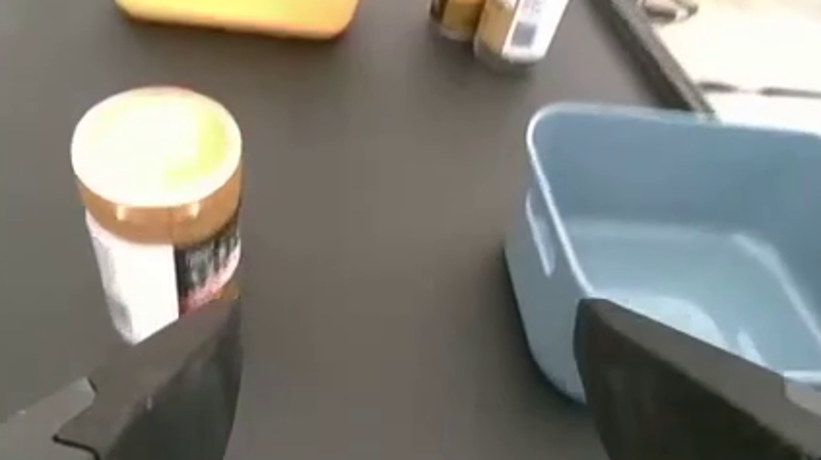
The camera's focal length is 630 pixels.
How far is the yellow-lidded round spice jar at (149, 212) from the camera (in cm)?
21.9
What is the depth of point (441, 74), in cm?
47.8
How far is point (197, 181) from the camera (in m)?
0.214
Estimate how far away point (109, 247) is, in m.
0.222
